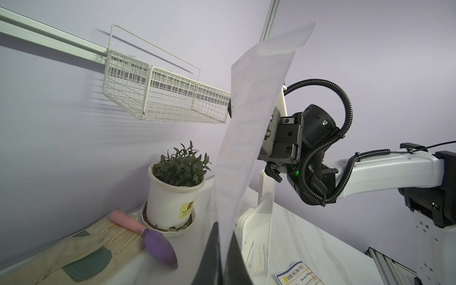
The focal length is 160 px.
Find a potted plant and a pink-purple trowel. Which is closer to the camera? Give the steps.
Potted plant: pixel (176, 175), depth ≈ 43.8 cm
Pink-purple trowel: pixel (157, 244), depth ≈ 37.6 cm
Compare the depths: 37.6 < 43.8
Closer to the camera: pink-purple trowel
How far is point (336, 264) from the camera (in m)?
0.53
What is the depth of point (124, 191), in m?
0.47
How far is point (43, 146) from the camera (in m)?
0.30
